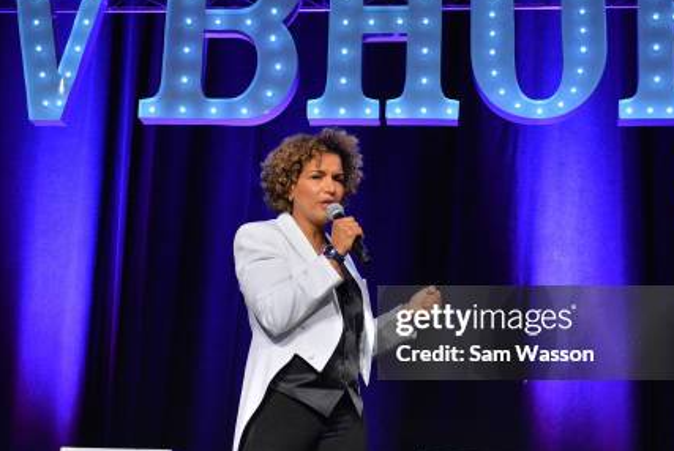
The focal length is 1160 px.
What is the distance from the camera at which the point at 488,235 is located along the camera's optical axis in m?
5.22

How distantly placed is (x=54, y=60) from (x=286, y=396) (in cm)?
297

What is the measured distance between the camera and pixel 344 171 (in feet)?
9.64

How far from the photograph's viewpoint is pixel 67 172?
17.5ft

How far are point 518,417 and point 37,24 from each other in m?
2.73

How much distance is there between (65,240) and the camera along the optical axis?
5274mm

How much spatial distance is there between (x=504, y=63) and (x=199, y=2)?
136cm

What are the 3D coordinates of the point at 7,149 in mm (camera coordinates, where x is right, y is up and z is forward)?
(-1559, 362, 5410)

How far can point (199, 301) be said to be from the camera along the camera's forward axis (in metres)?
5.19

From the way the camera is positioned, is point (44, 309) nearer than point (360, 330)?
No

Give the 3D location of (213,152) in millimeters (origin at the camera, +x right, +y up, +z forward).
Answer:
(-566, 338, 5302)

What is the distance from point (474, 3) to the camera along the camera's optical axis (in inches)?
200

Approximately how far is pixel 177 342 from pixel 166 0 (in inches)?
62.9

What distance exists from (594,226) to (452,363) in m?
0.90

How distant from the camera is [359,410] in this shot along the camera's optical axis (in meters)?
2.62

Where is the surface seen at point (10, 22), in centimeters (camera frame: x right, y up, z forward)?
(-160, 99, 559)

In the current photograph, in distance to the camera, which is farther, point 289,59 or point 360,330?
point 289,59

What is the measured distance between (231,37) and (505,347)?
184 cm

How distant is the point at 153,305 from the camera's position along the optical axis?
5186 millimetres

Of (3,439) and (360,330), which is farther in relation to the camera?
(3,439)

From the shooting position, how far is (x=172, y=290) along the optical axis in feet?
17.1
